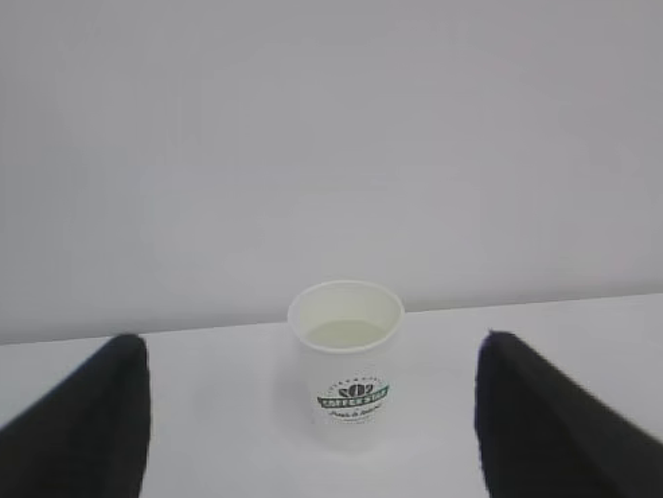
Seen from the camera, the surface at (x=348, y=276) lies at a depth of 68.7 cm.
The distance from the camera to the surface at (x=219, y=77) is 55.1 cm.
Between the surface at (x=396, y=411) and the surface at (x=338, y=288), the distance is 12.5 cm.
